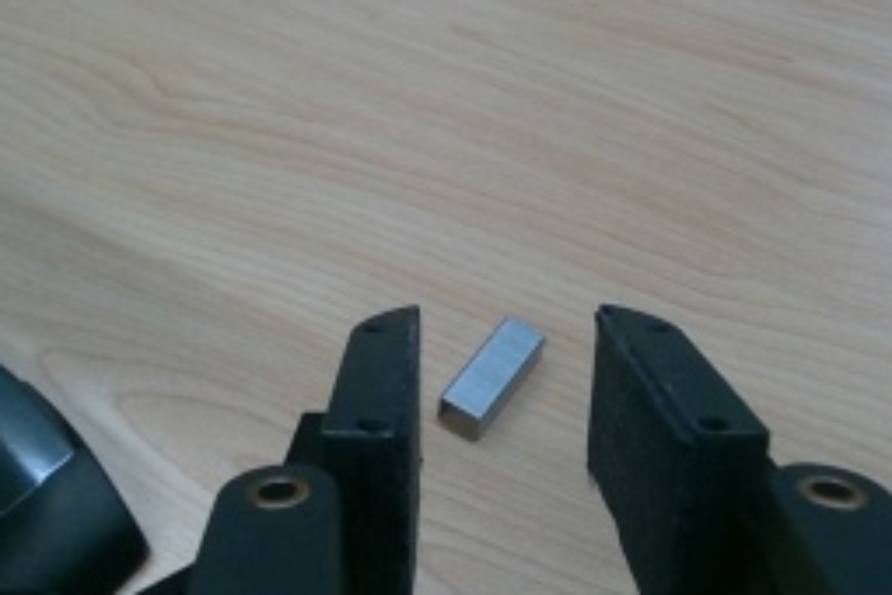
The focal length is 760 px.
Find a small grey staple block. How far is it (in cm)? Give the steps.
Position in the image: (491, 372)
Edges: (450, 429), (528, 326)
Apparent span = √((528 - 450)² + (429 - 326)²) = 129 px
Physical span ≈ 3.7 cm
Depth = focal length × physical span / apparent span = 760 × 3.7 / 129 = 21.8 cm
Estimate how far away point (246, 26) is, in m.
0.330
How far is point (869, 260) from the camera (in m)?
0.253
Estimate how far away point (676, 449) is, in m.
0.074
